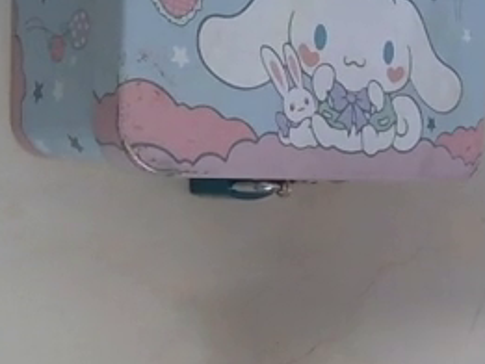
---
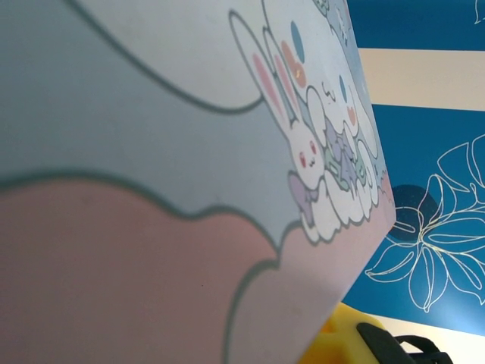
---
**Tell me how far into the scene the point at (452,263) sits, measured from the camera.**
Around 56.3 cm.

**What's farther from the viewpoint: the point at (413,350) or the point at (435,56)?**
the point at (435,56)

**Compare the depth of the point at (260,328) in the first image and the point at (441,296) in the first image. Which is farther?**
The point at (441,296) in the first image is farther.

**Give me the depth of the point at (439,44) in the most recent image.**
It's about 56.9 cm away.

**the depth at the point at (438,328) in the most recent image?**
That's 56.6 cm.

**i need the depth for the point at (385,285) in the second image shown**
59.0 cm from the camera.

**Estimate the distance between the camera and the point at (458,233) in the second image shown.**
About 56.1 cm.

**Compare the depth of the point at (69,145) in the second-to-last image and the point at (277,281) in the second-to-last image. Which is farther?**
The point at (277,281) in the second-to-last image is deeper.

